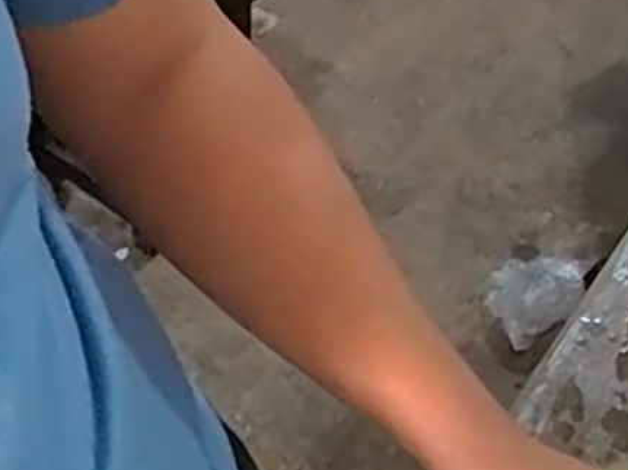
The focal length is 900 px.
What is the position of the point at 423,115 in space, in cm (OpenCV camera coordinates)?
(24.5, -26.1, 196.7)

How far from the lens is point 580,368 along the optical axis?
0.541 metres

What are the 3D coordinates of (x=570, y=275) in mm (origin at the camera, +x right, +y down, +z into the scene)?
(426, 68, 1450)

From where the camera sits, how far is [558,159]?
1.875 m

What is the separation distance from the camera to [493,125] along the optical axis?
1.881 m

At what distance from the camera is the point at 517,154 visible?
183.3 centimetres

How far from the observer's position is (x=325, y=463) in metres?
1.372

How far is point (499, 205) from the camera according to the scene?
175.8 centimetres

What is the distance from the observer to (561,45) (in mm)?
1999

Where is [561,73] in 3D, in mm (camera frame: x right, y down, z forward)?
(550, -355, 1953)

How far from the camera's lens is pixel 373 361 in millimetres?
366

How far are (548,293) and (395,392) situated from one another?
3.812ft

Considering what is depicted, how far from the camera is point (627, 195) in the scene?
1.822 metres
